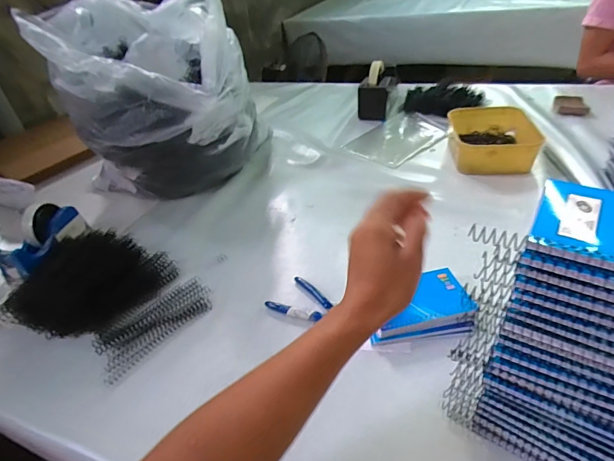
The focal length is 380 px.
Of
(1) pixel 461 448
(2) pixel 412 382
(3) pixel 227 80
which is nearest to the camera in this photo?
(1) pixel 461 448

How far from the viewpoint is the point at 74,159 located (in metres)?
1.02

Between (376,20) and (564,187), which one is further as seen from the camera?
(376,20)

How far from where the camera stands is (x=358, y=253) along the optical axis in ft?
1.08

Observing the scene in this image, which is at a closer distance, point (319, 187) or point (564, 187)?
point (564, 187)

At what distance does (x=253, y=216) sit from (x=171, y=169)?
7.78 inches

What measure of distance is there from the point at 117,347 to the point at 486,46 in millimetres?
2534

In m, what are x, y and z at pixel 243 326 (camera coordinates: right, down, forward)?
(-0.089, 0.135, 0.529)

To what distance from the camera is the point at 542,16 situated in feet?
6.94

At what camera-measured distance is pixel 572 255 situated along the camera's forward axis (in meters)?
0.23

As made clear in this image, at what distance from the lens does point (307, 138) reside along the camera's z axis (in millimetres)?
1001

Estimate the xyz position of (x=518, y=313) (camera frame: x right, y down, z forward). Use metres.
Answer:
(0.157, 0.062, 0.285)

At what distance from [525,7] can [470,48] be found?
0.31 meters

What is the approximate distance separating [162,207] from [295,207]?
290mm

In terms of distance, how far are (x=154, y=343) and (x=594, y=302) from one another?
495 mm

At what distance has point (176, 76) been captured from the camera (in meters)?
0.73

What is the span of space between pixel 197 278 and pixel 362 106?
689 mm

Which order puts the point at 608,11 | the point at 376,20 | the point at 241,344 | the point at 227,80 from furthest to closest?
the point at 376,20, the point at 608,11, the point at 227,80, the point at 241,344

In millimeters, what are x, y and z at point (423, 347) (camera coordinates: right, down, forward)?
(145, 146, 474)

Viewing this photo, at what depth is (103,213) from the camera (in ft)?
2.57

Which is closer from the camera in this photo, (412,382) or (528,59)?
(412,382)

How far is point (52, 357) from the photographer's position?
518mm

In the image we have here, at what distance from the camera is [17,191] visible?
2.368 feet
